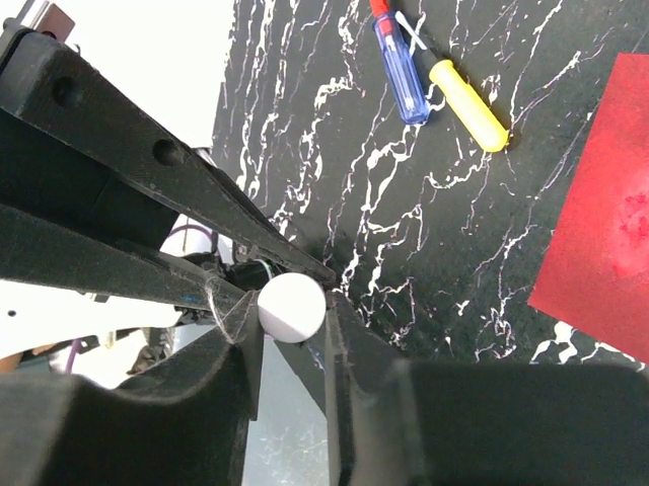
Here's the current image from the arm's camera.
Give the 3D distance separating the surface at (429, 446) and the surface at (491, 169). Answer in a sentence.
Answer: I get 32.0 cm.
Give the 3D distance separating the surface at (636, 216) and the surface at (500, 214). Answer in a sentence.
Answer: I get 8.8 cm.
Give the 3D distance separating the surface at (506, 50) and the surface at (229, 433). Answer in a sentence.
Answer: I get 31.5 cm.
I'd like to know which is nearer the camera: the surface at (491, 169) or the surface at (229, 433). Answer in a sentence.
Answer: The surface at (229, 433) is closer to the camera.
